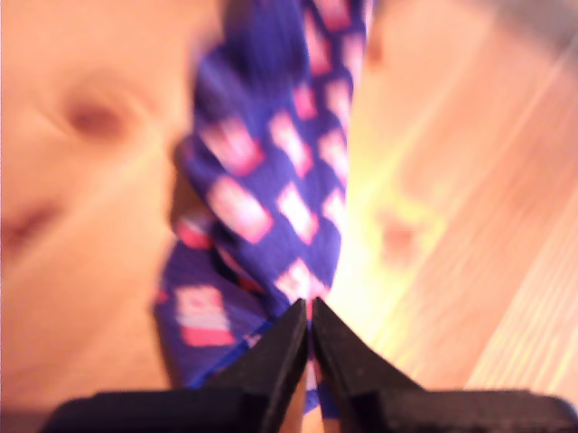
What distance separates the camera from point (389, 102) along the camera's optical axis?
22.3 cm

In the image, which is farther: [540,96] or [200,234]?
[540,96]

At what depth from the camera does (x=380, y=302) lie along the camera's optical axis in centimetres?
19.4

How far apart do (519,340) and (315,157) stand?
135 mm

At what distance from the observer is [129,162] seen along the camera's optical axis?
0.622 ft

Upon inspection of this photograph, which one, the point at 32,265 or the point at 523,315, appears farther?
the point at 523,315

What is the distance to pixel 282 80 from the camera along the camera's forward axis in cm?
19.1

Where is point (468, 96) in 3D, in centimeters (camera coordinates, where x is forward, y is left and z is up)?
(23.4, -9.6, 7.4)

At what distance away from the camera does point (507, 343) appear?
0.659ft

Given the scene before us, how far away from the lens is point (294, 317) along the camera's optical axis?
115mm

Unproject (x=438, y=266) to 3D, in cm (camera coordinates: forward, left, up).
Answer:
(20.4, -6.9, -2.1)

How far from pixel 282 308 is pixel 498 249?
12.2 centimetres

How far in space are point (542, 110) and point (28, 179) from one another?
272mm

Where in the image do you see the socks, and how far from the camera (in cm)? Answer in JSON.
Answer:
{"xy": [270, 181], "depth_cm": 17.2}

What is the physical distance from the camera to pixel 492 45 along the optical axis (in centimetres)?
24.7

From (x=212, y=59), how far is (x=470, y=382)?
0.640 ft

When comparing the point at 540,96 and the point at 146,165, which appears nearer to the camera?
the point at 146,165

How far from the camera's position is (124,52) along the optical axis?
0.20 metres
